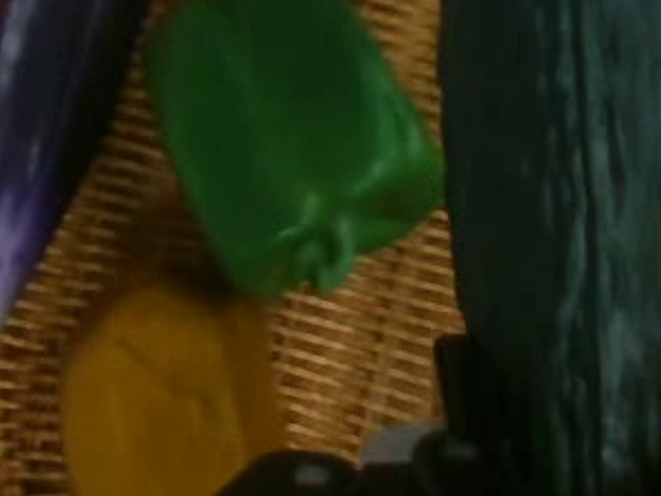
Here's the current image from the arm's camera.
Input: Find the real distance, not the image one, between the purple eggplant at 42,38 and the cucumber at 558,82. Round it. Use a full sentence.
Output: The cucumber at 558,82 lies at a distance from the purple eggplant at 42,38 of about 24 centimeters.
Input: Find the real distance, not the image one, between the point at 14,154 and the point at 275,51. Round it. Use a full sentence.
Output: The point at 275,51 lies at a distance from the point at 14,154 of about 8 centimeters.
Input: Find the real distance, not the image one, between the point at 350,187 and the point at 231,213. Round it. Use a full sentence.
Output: The point at 231,213 lies at a distance from the point at 350,187 of about 3 centimeters.
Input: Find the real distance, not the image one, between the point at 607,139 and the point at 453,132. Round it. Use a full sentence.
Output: The point at 453,132 lies at a distance from the point at 607,139 of about 2 centimeters.
